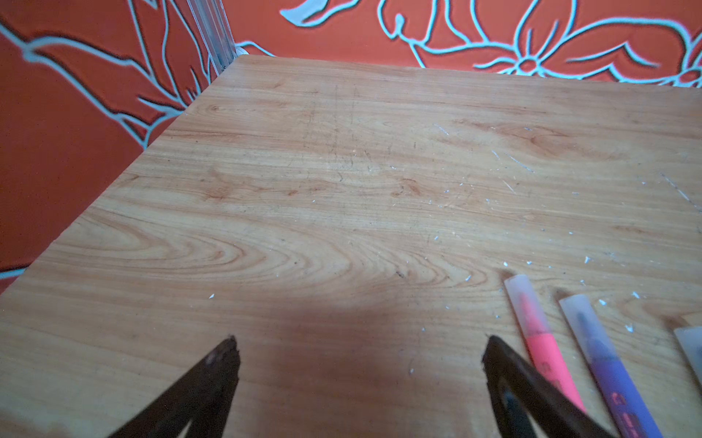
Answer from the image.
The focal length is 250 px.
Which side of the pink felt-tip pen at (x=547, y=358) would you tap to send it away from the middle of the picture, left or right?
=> left
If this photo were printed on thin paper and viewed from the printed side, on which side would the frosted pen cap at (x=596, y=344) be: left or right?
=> right
